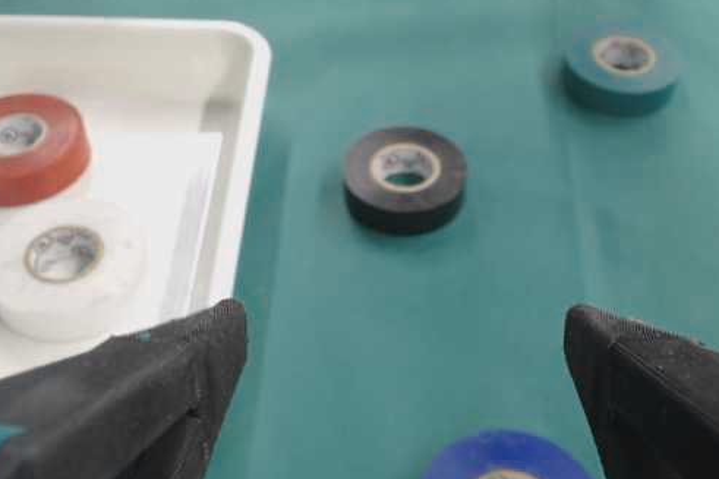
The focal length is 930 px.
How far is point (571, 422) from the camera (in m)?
0.418
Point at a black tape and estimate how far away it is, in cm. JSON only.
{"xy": [406, 172], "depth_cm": 52.1}
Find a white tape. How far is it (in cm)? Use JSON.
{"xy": [62, 267], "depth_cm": 45.0}
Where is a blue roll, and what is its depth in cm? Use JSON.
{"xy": [501, 463], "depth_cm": 38.3}
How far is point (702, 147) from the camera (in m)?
0.542
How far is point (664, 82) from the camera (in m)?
0.553
